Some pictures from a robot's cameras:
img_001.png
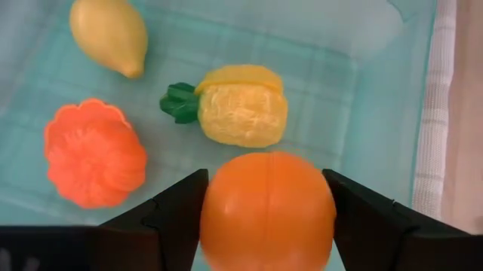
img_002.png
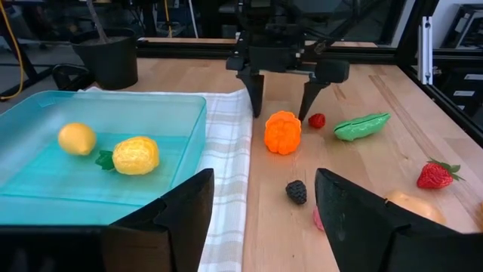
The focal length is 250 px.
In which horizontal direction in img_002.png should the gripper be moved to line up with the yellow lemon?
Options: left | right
left
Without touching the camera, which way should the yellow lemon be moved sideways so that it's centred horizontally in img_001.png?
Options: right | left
right
